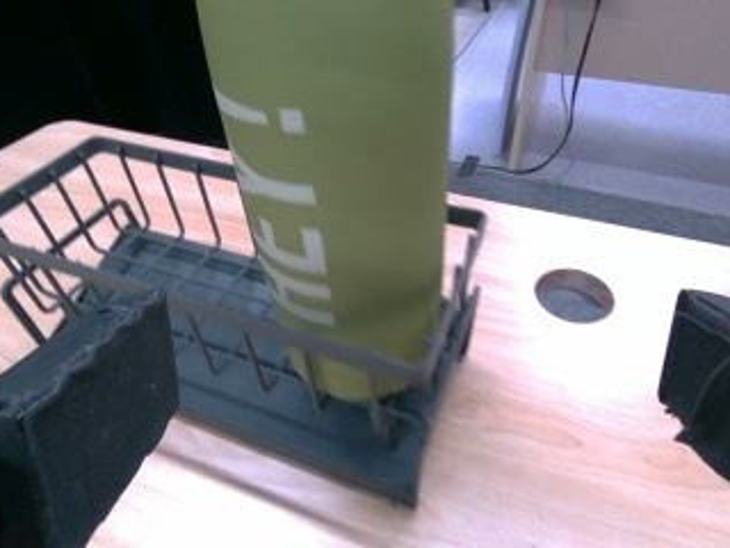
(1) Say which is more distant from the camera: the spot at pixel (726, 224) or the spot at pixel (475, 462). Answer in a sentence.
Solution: Given the spot at pixel (726, 224) and the spot at pixel (475, 462), the farther one from the lens is the spot at pixel (726, 224).
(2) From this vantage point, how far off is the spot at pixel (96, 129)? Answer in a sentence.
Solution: Seen from the camera, the spot at pixel (96, 129) lies at a depth of 532 millimeters.
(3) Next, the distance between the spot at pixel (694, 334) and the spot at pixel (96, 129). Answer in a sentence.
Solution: The direct distance between the spot at pixel (694, 334) and the spot at pixel (96, 129) works out to 590 millimeters.
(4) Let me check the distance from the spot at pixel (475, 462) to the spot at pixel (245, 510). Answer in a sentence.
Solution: The Euclidean distance from the spot at pixel (475, 462) to the spot at pixel (245, 510) measures 111 millimeters.
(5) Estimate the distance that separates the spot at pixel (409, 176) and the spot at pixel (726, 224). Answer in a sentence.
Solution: The Euclidean distance from the spot at pixel (409, 176) to the spot at pixel (726, 224) measures 1637 millimeters.
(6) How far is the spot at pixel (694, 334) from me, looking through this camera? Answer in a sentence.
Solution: The spot at pixel (694, 334) has a depth from the camera of 78 millimeters.
